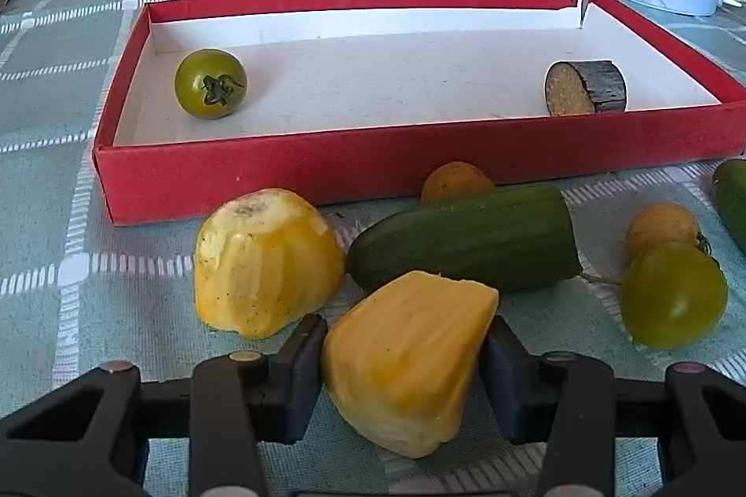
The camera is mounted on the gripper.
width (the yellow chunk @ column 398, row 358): 34 mm
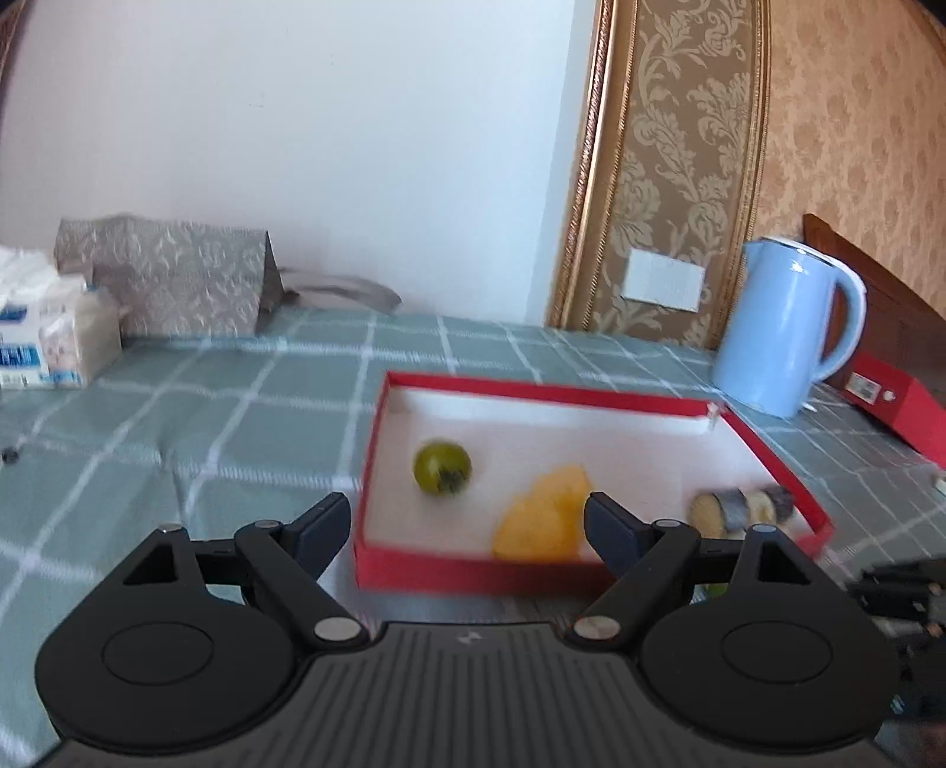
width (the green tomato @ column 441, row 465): 34 mm
